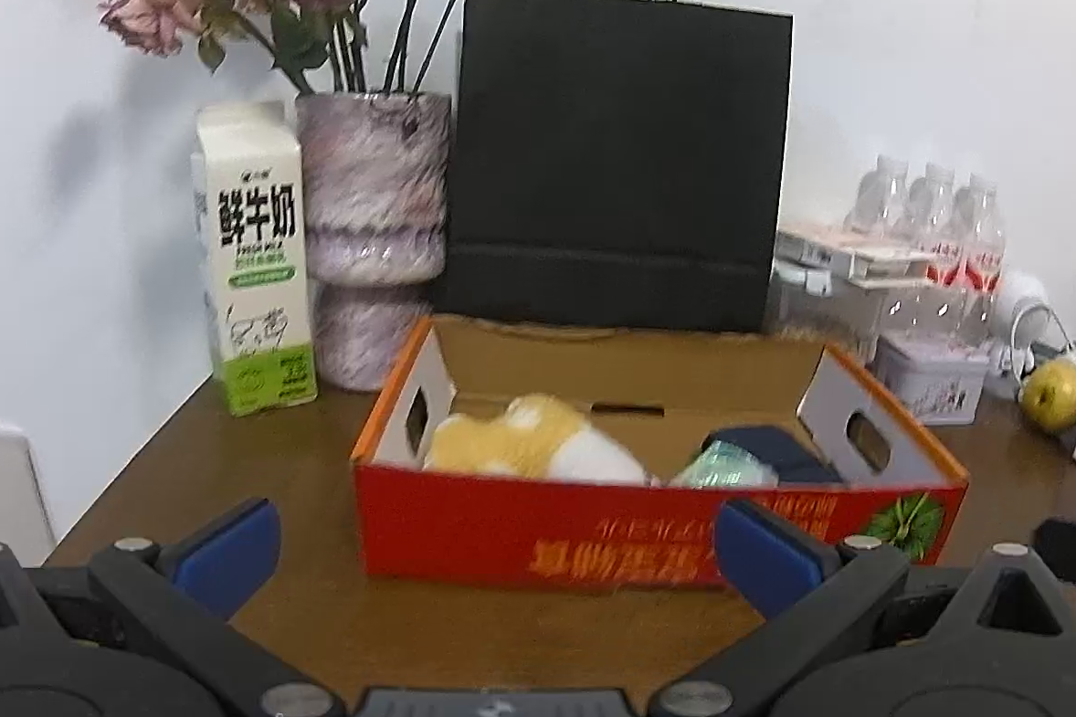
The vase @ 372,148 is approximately 11 centimeters in width.
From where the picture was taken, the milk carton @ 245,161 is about 45 centimeters away.
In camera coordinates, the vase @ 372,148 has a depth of 48 centimeters.
